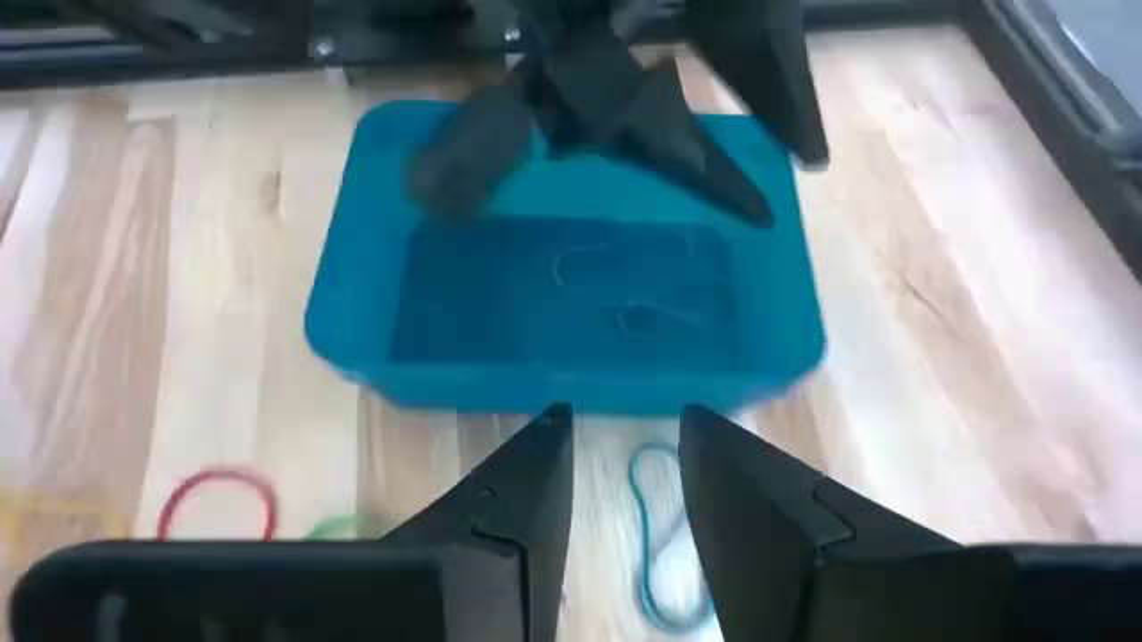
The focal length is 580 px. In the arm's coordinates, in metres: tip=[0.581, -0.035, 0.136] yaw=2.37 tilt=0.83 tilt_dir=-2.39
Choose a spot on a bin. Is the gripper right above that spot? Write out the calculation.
Bin: pixel (564, 312)
Going straight down, the gripper lands at: (583, 528)
Error right in the picture ≈ -0.009 m
Error up in the picture ≈ 0.099 m
Picture right, in the arm's axes = (cos(yaw), sin(yaw)) = (cos(2.37), sin(2.37)) = (-0.717, 0.697)
Picture up, in the arm's axes = (-sin(yaw), cos(yaw)) = (-0.697, -0.717)
Move = error right × picture right + error up × picture up = -0.009 × (-0.717, 0.697) + 0.099 × (-0.697, -0.717) = (-0.063, -0.077) m
Goal = tip + move = (0.581, -0.035) + (-0.063, -0.077) = (0.518, -0.112) m
Distance to move = √((-0.063)² + (-0.077)²) = 0.099 m
Lined up (within 0.02 m)? 0.099 ≥ 0.02, so no
